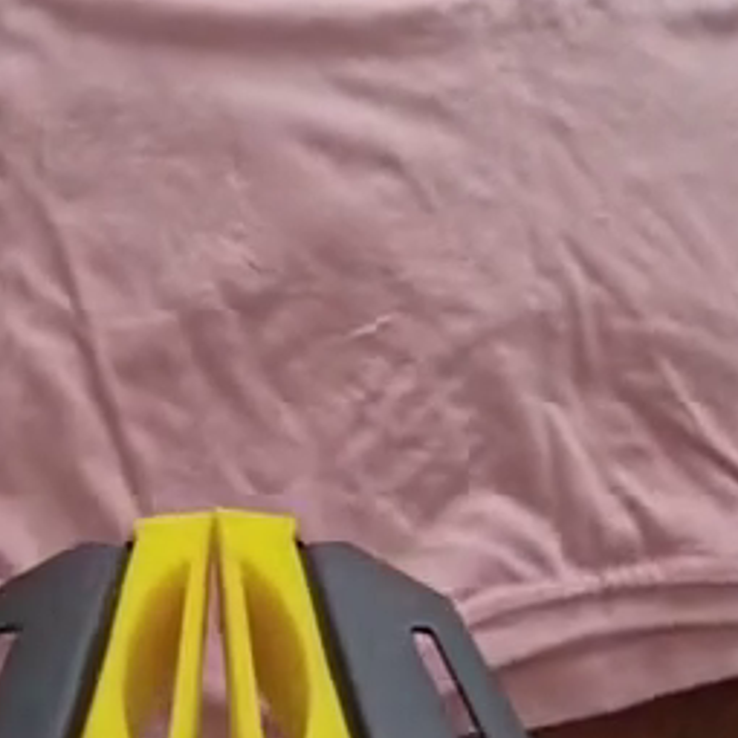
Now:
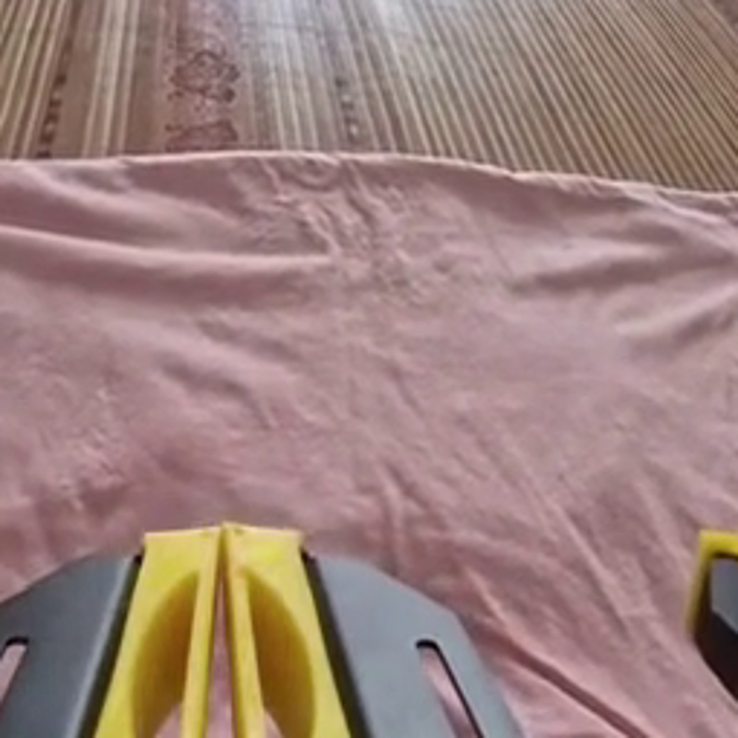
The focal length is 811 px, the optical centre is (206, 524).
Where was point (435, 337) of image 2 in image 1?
[597, 86]
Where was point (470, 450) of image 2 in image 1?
[650, 222]
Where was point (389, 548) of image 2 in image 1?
[578, 340]
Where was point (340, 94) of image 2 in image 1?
out of view
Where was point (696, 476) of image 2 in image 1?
out of view
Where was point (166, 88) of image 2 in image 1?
out of view
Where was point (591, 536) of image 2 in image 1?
out of view
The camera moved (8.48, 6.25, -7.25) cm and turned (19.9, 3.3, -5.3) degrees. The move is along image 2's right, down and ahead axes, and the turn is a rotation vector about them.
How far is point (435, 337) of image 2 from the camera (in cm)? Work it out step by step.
Same point in image 1: (597, 86)
Lens distortion: too large to triangulate
Depth by eye ≈ 71.1 cm
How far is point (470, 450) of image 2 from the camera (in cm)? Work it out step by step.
Same point in image 1: (650, 222)
Lens distortion: too large to triangulate
Depth by eye ≈ 64.7 cm
